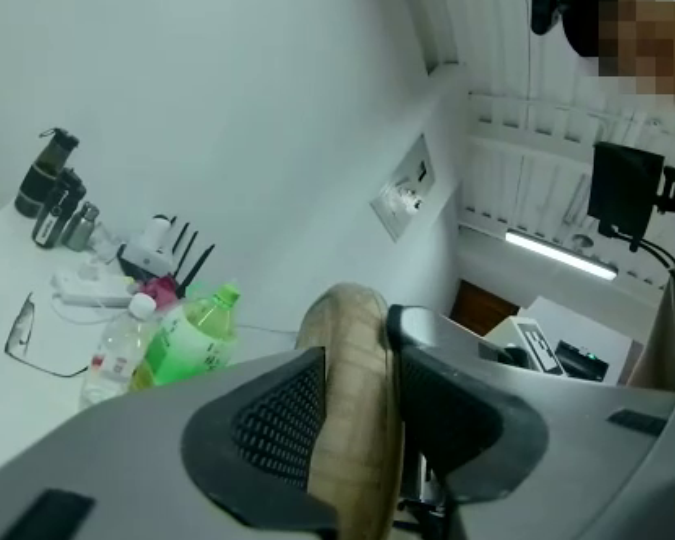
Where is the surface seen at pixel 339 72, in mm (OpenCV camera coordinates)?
(-10, -986, 996)

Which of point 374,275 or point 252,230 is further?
point 374,275

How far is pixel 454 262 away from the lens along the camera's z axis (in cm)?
382.3

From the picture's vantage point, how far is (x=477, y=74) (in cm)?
130.3

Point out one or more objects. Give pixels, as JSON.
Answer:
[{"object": "case", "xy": [357, 423]}]

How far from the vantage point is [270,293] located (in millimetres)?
1232

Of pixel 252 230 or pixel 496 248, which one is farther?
pixel 496 248

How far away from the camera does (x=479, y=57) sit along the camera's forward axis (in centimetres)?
117.5

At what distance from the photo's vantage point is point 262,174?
1030mm

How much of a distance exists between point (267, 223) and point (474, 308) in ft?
16.366

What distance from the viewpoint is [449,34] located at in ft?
3.727

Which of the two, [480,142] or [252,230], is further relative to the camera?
[480,142]

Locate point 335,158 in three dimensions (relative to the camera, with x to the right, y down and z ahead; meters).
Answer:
(-0.016, -0.600, 1.238)

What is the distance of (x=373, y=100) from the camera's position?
120.7 cm

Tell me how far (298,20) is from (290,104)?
0.393 meters

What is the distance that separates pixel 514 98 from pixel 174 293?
231.3cm

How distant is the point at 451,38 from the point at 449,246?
267.6cm

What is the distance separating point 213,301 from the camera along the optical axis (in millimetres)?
337
